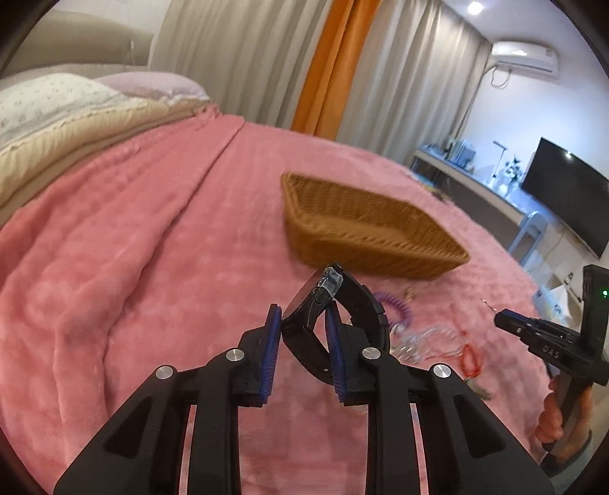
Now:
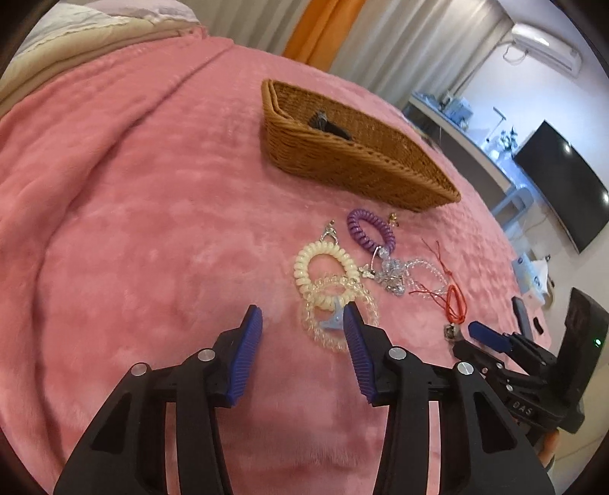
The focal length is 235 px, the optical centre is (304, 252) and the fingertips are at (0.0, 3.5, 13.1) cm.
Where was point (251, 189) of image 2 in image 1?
[284, 288]
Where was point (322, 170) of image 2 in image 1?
[342, 261]
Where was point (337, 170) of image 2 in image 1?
[355, 259]
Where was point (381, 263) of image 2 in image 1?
[399, 339]
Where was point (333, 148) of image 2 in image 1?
[349, 245]
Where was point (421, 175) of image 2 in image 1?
[430, 248]
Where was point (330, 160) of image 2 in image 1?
[347, 253]
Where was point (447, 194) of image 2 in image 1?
[455, 259]
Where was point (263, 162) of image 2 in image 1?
[290, 260]
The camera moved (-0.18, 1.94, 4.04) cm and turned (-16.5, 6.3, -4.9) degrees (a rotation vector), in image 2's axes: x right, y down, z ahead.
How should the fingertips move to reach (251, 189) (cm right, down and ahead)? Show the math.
Same point in image 1: (284, 288)
Lens distortion: too large to triangulate
Estimated depth: about 19.1 cm
Right of the camera: about -4.5 cm
Down from the camera: about -5.3 cm
Offset = (right, down, depth) - fingertips = (-4.5, -5.3, 19.1) - (0.0, 3.5, 13.1) = (-4.5, -8.8, 6.0) cm
Between the fingers? no
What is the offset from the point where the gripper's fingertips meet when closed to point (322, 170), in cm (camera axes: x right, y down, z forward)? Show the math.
Same point in image 1: (342, 261)
Lens distortion: too large to triangulate
Estimated depth: about 22.9 cm
Right of the camera: about 1.9 cm
Down from the camera: about -8.3 cm
Offset = (right, down, depth) - fingertips = (1.9, -8.3, 22.9) - (0.0, 3.5, 13.1) = (1.9, -11.8, 9.8) cm
Between the fingers? no
